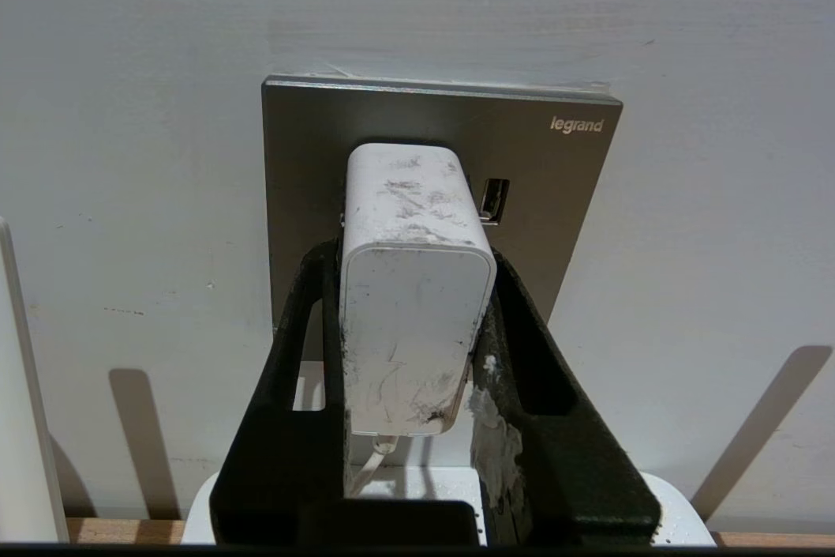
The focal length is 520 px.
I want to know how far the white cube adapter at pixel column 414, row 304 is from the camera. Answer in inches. Somewhere near 4.1 in.
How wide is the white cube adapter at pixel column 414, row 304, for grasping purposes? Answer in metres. 0.030 m or so.
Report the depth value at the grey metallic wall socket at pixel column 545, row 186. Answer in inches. Somewhere near 5.6 in.
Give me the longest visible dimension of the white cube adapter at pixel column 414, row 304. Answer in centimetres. It comes to about 7.2 cm.
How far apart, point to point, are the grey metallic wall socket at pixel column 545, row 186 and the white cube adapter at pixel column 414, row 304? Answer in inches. Around 2.5 in, point to point.
